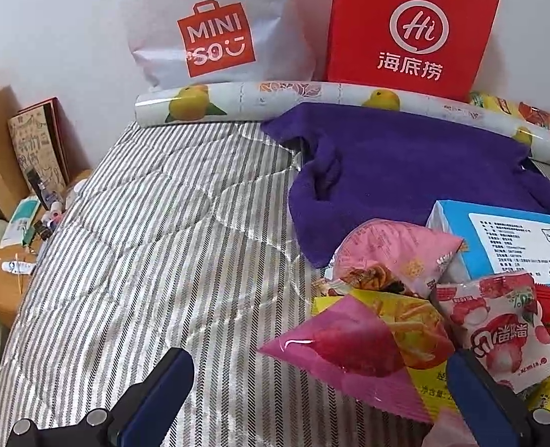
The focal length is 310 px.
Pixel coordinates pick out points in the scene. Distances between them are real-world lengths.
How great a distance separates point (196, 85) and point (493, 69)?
0.535 meters

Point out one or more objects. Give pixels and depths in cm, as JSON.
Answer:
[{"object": "fruit-print roll", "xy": [276, 97], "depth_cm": 36.8}, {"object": "blue box", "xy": [523, 241], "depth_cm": 17.3}, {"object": "red paper bag", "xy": [412, 19], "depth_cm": 32.3}, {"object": "striped quilt", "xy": [165, 266], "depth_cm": 23.6}, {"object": "pink packet", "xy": [341, 347], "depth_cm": 12.4}, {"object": "lychee-print packet", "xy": [503, 332], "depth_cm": 12.4}]

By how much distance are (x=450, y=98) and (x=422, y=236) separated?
0.353 metres

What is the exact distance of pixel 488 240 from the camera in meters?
0.173

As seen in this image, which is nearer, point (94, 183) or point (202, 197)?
point (202, 197)

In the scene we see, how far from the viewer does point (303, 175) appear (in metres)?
0.252

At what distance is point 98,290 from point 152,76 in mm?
309

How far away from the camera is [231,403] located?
159 mm

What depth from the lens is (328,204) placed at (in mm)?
225

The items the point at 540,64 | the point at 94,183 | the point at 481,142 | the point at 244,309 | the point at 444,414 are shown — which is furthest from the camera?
the point at 540,64

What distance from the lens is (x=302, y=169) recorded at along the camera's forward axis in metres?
0.260

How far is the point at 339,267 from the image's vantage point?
0.176 metres

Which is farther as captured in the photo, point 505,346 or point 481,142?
point 481,142

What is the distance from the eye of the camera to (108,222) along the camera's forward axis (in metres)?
0.275

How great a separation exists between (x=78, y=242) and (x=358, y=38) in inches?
16.23

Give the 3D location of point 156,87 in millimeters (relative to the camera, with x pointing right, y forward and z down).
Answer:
(-175, 393, -197)

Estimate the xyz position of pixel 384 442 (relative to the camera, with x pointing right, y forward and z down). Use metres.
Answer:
(0.060, 0.138, 0.126)

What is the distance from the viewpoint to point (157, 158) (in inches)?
13.75
